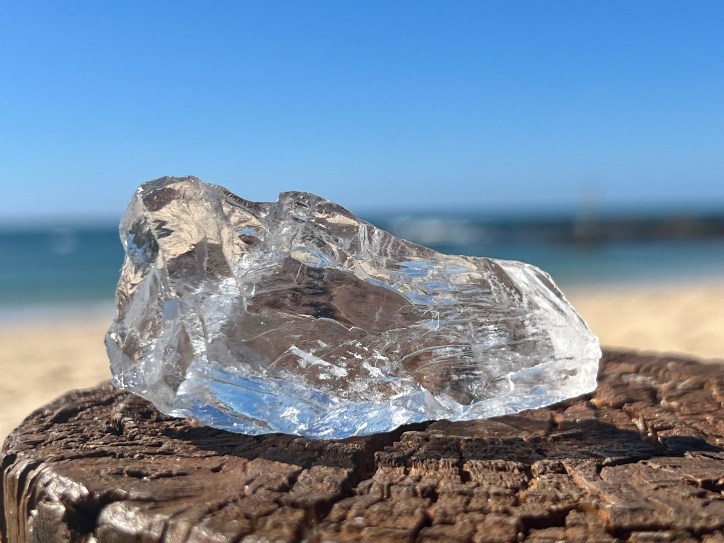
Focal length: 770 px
### How far into the scene is the clear quartz rock @ x=326, y=321, counting from the camera?
approx. 5.2 inches

### Estimate the camera's range to pixel x=425, y=333.
approx. 5.2 inches

### Compute the depth of pixel x=337, y=249 in camera coordinates.
approx. 5.3 inches

